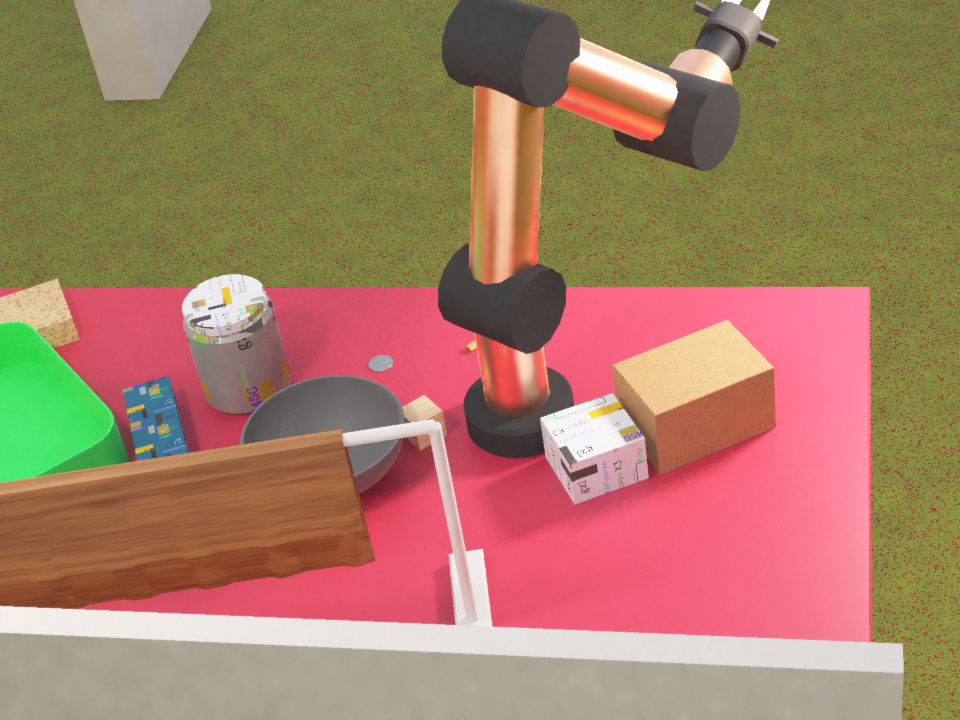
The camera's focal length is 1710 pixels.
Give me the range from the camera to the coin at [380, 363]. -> 1.72 meters
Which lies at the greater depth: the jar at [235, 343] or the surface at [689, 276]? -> the surface at [689, 276]
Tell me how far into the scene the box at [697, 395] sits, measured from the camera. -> 1.51 meters
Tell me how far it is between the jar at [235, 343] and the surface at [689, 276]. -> 1.52 meters
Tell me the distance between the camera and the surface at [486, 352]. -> 1.54 meters
